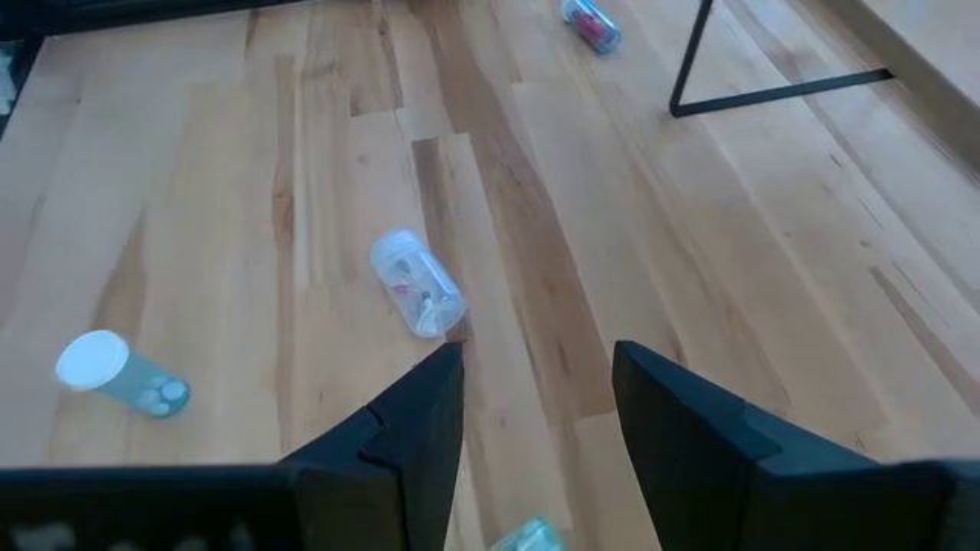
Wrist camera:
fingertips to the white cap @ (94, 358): 22.6 centimeters.
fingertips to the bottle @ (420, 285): 19.3 centimeters.
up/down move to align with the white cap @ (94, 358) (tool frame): Down: 5.8 centimeters.
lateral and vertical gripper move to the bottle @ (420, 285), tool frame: Left: 5.8 centimeters, then down: 5.2 centimeters.
